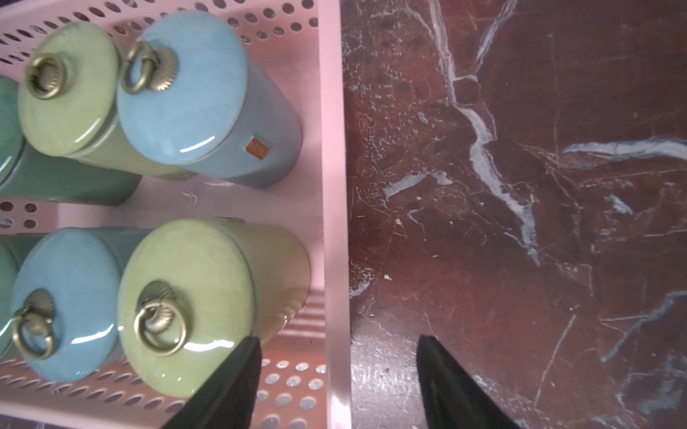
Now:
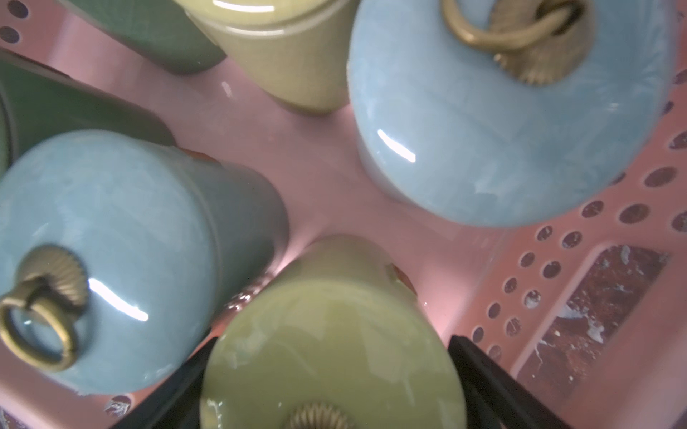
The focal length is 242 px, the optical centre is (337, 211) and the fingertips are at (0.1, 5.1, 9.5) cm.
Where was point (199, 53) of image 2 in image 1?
[119, 185]
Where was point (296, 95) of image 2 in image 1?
[157, 170]
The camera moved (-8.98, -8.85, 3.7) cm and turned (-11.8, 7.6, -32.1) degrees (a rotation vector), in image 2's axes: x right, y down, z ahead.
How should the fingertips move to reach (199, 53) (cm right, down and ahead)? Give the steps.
In image 1: (119, 185)
Lens distortion: small
Without the rotation = (119, 185) rotated by (11.8, -7.6, 32.1) degrees = (103, -28)
Disparity in x = 103 − 199 = -96 px
Pixels from centre = 103 − 337 = -234 px
Depth = (focal length × move right − pixels from centre × move ahead) / disparity = (242 × (-8.98) − (-234) × 3.7) / (-96) = (-2173.16 − (-865.8)) / (-96) = -1307.36 / (-96) = 13.6 cm
Right of the camera ≈ -7.8 cm
Down from the camera ≈ -8.3 cm
From the fingertips = (right, down, depth) − fingertips = (-7.8, -8.3, 13.6) − (0.1, 5.1, 9.5) = (-7.9, -13.4, 4.1) cm
Would the fingertips close on that exact spot? no
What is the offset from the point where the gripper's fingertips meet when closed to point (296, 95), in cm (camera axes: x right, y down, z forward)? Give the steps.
In image 1: (157, 170)
Lens distortion: small
Without the rotation = (157, 170) rotated by (11.8, -7.6, 32.1) degrees = (157, -13)
Disparity in x = 157 − 296 = -139 px
Pixels from centre = 157 − 337 = -180 px
Depth = (focal length × move right − pixels from centre × move ahead) / disparity = (242 × (-8.98) − (-180) × 3.7) / (-139) = (-2173.16 − (-666)) / (-139) = -1507.16 / (-139) = 10.8 cm
Right of the camera ≈ -1.8 cm
Down from the camera ≈ -4.8 cm
From the fingertips = (right, down, depth) − fingertips = (-1.8, -4.8, 10.8) − (0.1, 5.1, 9.5) = (-1.9, -9.9, 1.3) cm
Would the fingertips close on that exact spot? no
